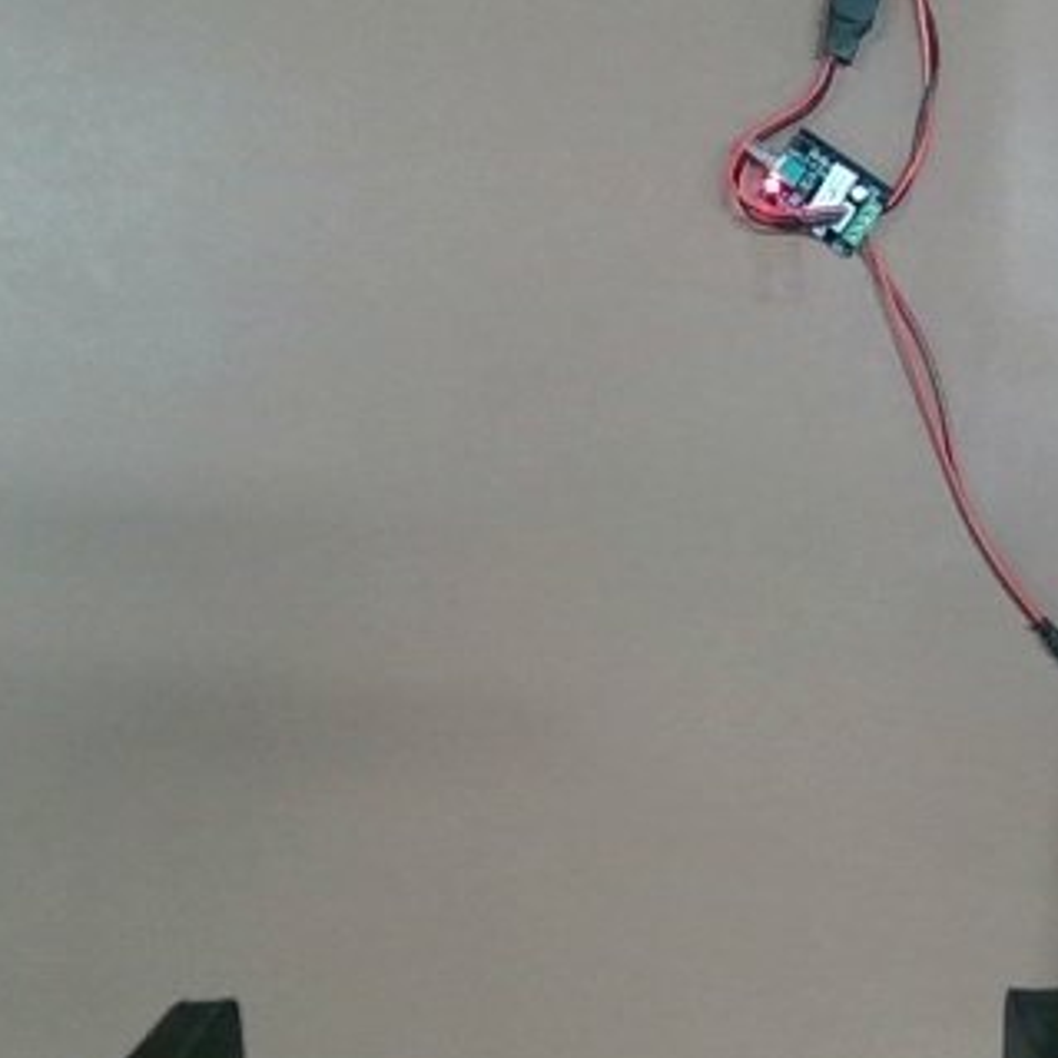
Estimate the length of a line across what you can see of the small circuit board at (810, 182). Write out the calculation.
Real span ≈ 5.0 cm
Edge pixels: (776, 159), (871, 225)
Span in the image = √((871 − 776)² + (225 − 159)²) = 116 px
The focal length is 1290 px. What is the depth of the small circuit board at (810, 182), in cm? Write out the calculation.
Depth = focal length × real span ÷ span in the image = 1290 × 5.0 ÷ 116 = 55.6 cm
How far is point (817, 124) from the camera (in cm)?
56.0
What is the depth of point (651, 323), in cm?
57.1
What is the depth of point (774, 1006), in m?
0.617
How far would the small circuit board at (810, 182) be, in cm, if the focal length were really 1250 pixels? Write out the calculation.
Depth = focal length × real span ÷ span in the image = 1250 × 5.0 ÷ 116 = 53.9 cm
